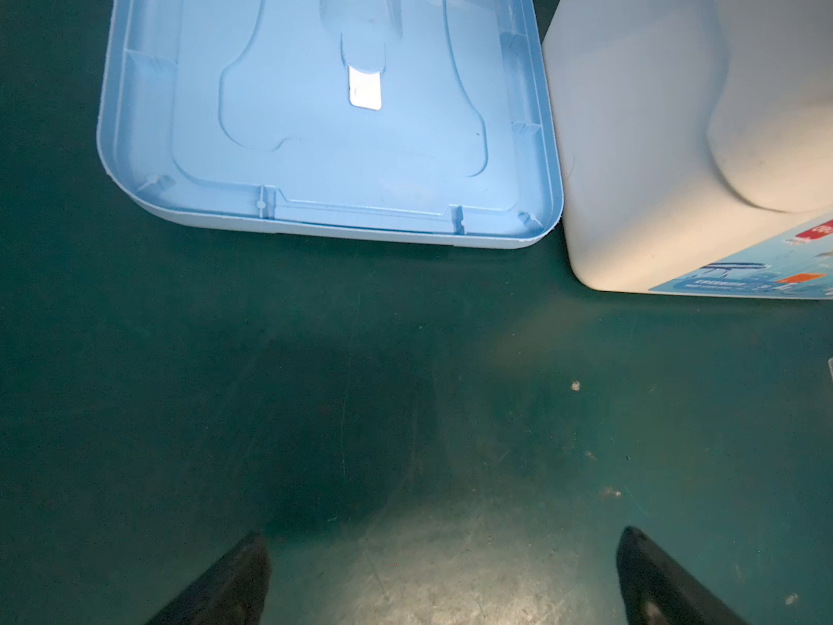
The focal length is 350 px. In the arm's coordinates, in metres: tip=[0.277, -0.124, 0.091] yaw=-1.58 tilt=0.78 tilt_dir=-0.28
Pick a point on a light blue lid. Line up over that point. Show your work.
Light blue lid: at (326, 136)
Spot straight below the gripper: (395, 492)
Offset right in the picture ~ -0.046 m
Offset up in the picture ~ 0.176 m
Picture right, in the arm's axes = (cos(yaw), sin(yaw)) = (cos(-1.58), sin(-1.58)) = (-0.009, -1.000)
Picture up, in the arm's axes = (-sin(yaw), cos(yaw)) = (1.000, -0.009)
Move = offset right * picture right + offset up * picture up = -0.046 * (-0.009, -1.000) + 0.176 * (1.000, -0.009) = (0.176, 0.044) m
Target = tip + move = (0.277, -0.124) + (0.176, 0.044) = (0.453, -0.080) m
Distance to move = sqrt(0.176**2 + 0.044**2) = 0.181 m
Lined up to begin with (within 0.02 m)? 0.181 >= 0.02, so no
